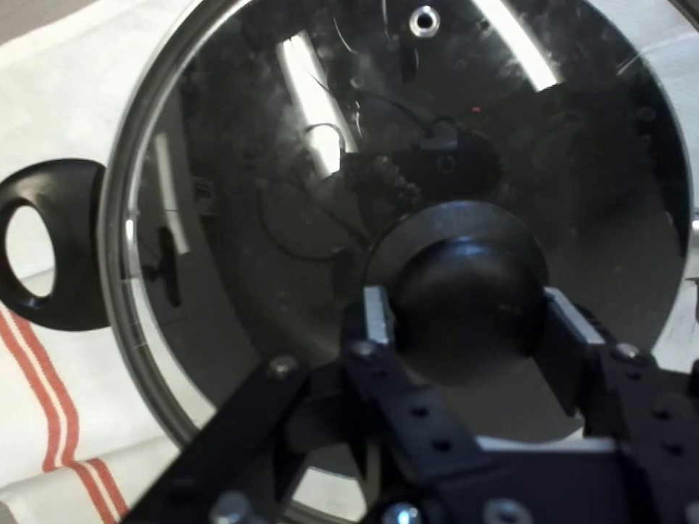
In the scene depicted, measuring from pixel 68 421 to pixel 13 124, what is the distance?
204 mm

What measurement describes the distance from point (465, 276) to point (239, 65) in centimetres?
10.8

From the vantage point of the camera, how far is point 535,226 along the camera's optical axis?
0.651 ft

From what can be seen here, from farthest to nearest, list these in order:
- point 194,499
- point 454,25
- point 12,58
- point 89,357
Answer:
point 89,357
point 12,58
point 454,25
point 194,499

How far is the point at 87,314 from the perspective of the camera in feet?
0.823

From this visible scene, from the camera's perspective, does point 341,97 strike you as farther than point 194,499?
Yes

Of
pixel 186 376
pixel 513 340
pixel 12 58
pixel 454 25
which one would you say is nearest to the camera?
pixel 513 340

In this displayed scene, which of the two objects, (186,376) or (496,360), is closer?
(496,360)

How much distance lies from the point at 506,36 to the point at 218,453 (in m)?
0.162

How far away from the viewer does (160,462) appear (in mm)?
399

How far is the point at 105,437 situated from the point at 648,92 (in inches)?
15.16

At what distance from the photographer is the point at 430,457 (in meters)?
0.085

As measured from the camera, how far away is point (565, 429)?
0.693 feet

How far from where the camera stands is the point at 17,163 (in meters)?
0.341

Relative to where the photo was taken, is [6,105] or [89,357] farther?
[89,357]

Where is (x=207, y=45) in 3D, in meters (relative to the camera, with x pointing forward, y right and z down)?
(0.186, -0.049, -0.075)

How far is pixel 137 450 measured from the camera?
39.4 centimetres

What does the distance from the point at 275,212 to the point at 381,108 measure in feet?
0.176

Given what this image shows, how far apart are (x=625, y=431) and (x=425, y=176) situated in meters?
0.120

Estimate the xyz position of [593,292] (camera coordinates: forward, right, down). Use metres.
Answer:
(0.204, 0.094, 0.012)

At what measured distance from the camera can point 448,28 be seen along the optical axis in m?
0.182

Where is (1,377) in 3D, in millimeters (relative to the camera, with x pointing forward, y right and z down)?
(379, -243, 81)

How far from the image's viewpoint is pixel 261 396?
0.350 feet
